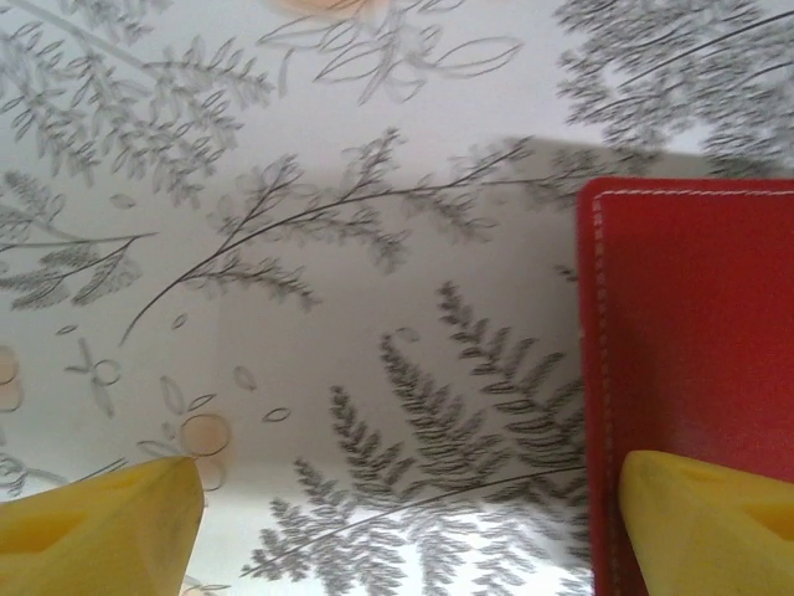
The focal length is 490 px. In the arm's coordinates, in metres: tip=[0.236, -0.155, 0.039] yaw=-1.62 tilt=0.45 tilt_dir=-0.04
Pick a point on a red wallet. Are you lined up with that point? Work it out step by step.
Red wallet: at (687, 260)
Spot straight below the gripper: (410, 436)
Offset right in the image: about 0.065 m
Offset up in the image: about 0.042 m
Image right, in the arm's axes = (cos(yaw), sin(yaw)) = (cos(-1.62), sin(-1.62)) = (-0.049, -0.999)
Image up, in the arm's axes = (-sin(yaw), cos(yaw)) = (0.999, -0.049)
Move = offset right * image right + offset up * image up = 0.065 * (-0.049, -0.999) + 0.042 * (0.999, -0.049) = (0.039, -0.067) m
New position = tip + move = (0.236, -0.155) + (0.039, -0.067) = (0.275, -0.222) m
Distance to move = sqrt(0.039^2 + (-0.067)^2) = 0.078 m
Lined up (within 0.02 m)? 0.078 >= 0.02, so no
